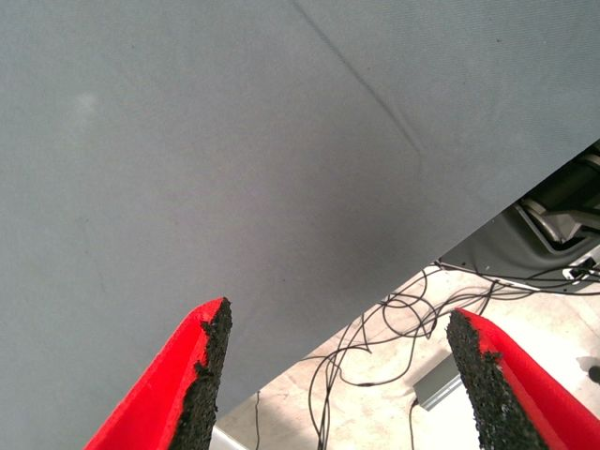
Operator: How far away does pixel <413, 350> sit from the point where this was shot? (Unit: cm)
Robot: 135.8 cm.
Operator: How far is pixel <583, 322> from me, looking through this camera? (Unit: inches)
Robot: 52.0 in.
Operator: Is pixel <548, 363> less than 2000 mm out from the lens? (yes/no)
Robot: Yes.
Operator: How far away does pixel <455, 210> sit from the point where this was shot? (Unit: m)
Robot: 0.240 m.
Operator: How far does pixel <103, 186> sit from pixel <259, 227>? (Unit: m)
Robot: 0.105 m.
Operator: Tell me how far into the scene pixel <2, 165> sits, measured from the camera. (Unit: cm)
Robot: 23.2 cm.
